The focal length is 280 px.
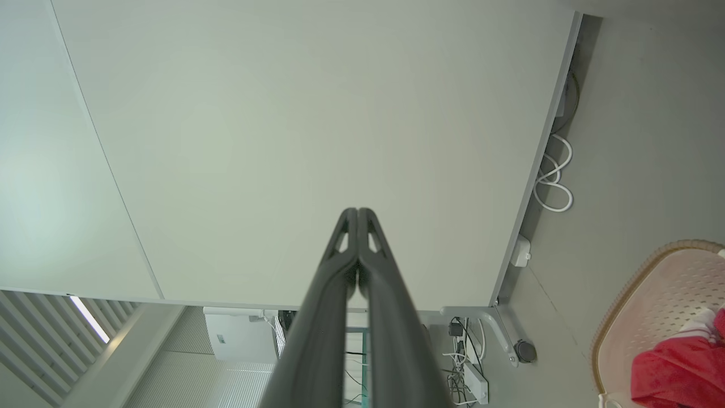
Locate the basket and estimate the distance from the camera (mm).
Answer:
(662, 306), 344 mm

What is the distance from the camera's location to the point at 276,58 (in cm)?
61.5

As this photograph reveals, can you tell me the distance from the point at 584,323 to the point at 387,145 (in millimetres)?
639

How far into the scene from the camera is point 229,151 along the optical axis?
0.719 meters

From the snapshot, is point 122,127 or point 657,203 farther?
point 122,127

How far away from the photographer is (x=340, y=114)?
67.2 centimetres

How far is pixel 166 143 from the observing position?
0.709 metres

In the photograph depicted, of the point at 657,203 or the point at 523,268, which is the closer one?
the point at 657,203

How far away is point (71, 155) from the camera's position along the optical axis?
0.725 metres

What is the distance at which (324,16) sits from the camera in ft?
1.893

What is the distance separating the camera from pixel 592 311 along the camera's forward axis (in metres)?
0.611

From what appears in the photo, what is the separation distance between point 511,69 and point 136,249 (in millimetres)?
1203

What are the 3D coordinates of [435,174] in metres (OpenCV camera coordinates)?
(0.202, -0.073, 0.740)

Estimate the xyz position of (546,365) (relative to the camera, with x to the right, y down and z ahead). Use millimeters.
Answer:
(534, 470, 767)

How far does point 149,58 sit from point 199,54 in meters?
0.119

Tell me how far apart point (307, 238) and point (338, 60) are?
1.639 feet

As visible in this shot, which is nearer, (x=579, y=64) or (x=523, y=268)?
(x=579, y=64)

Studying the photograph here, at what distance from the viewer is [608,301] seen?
56.4 centimetres
